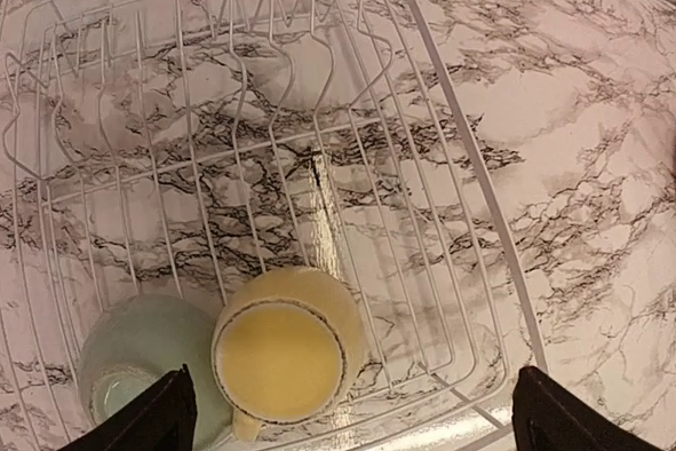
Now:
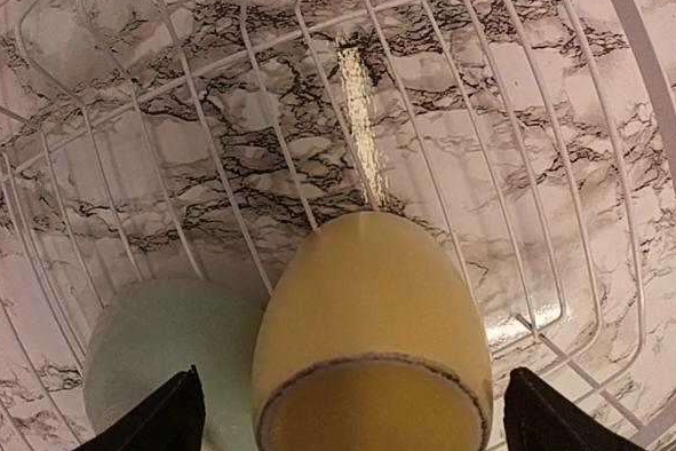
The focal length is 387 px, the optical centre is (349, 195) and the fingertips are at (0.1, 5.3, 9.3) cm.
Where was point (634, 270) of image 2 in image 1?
[528, 336]
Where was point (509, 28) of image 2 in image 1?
[421, 148]
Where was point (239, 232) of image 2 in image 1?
[212, 276]
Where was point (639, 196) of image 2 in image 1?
[530, 276]
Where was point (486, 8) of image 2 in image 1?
[405, 134]
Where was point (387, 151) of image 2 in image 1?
[321, 231]
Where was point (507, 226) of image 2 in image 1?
[408, 292]
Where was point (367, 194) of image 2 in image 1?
[305, 259]
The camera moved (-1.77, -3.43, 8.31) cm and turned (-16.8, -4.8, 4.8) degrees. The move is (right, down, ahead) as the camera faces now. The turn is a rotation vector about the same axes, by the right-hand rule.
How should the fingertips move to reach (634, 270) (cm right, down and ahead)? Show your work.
Same point in image 1: (528, 336)
Lens distortion: too large to triangulate
Depth by eye ≈ 22.2 cm
Right of the camera ≈ 20.4 cm
Down from the camera ≈ 5.4 cm
Offset = (right, down, depth) - fingertips = (20.4, 5.4, 22.2) - (0.1, 5.3, 9.3) = (20.3, 0.1, 12.9) cm
Between the fingers? no
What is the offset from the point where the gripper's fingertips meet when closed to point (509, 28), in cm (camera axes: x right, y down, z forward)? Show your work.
Same point in image 1: (421, 148)
Lens distortion: too large to triangulate
Depth by eye ≈ 20.4 cm
Right of the camera ≈ 9.6 cm
Down from the camera ≈ -10.0 cm
Offset = (right, down, depth) - fingertips = (9.6, -10.0, 20.4) - (0.1, 5.3, 9.3) = (9.5, -15.3, 11.1) cm
Between the fingers? no
